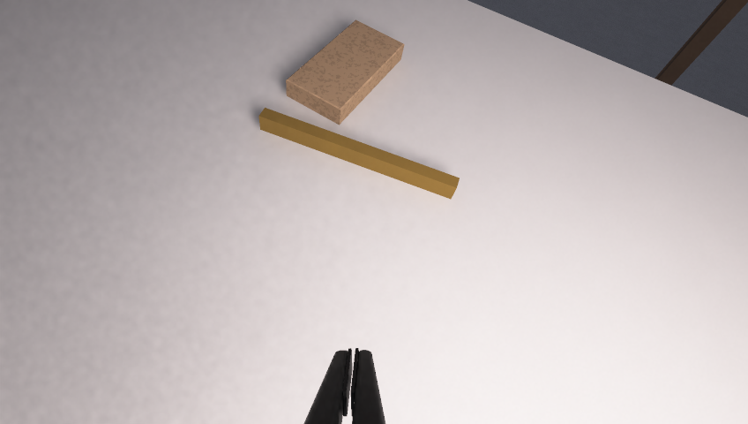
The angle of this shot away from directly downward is 33 degrees.
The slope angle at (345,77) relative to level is 0 degrees.
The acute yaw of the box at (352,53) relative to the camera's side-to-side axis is 59 degrees.
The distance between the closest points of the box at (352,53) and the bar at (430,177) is 20 mm.
